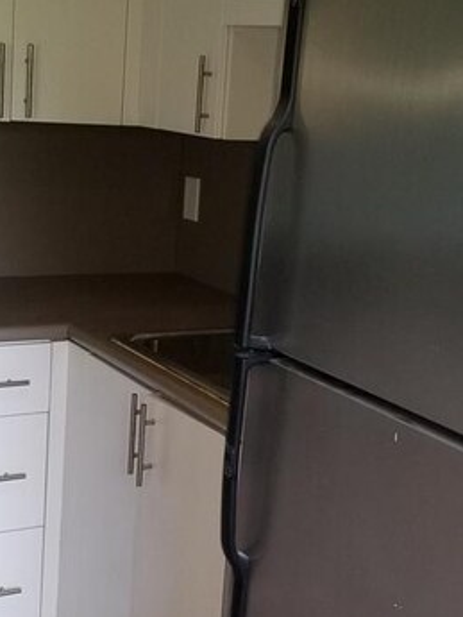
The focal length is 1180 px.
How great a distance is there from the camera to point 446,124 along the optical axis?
135 cm

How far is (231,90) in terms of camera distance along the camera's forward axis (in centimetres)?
264

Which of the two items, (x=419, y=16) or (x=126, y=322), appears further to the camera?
(x=126, y=322)

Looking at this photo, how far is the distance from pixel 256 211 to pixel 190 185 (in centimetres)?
175

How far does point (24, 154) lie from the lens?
124 inches

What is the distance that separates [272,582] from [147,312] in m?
1.25

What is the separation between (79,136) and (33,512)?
1.07 m

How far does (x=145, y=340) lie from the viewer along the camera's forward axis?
2627 mm

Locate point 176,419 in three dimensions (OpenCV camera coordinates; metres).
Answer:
(-0.11, 0.21, 2.27)

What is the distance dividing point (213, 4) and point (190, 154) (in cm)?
74

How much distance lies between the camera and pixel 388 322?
56.9 inches

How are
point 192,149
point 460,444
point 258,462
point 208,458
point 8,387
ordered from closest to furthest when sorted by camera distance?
1. point 460,444
2. point 258,462
3. point 208,458
4. point 8,387
5. point 192,149

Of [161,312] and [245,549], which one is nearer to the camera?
[245,549]

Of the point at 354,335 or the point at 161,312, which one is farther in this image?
the point at 161,312

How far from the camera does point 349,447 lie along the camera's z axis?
1524 millimetres

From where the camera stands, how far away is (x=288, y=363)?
5.36 ft

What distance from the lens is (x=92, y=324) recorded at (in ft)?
8.75

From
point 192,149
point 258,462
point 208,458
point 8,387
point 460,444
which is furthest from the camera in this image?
point 192,149

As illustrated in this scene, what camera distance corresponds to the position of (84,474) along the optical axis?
2.65 metres

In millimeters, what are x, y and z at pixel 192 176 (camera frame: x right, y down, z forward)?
(-112, -372, 3336)

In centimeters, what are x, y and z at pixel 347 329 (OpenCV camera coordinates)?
(15, 3, 152)

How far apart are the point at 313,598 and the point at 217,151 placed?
180cm

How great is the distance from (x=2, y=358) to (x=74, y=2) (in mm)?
893
